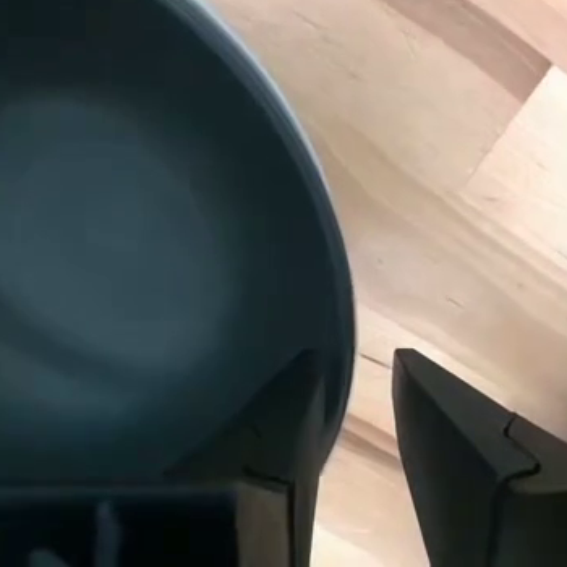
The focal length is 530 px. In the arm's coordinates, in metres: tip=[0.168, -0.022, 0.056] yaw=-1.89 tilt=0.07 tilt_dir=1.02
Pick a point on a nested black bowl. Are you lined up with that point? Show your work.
Nested black bowl: pixel (344, 332)
Where the gripper would land: (362, 263)
Offset right in the picture ~ -0.004 m
Offset up in the picture ~ 0.001 m
Picture right, in the arm's axes = (cos(yaw), sin(yaw)) = (cos(-1.89), sin(-1.89)) = (-0.314, -0.949)
Picture up, in the arm's axes = (-sin(yaw), cos(yaw)) = (0.949, -0.314)
Move = offset right * picture right + offset up * picture up = -0.004 * (-0.314, -0.949) + 0.001 * (0.949, -0.314) = (0.002, 0.003) m
New position = tip + move = (0.168, -0.022) + (0.002, 0.003) = (0.170, -0.019) m
Length of the move = sqrt(0.002**2 + 0.003**2) = 0.004 m
Lined up (within 0.02 m)? 0.004 < 0.02, so yes
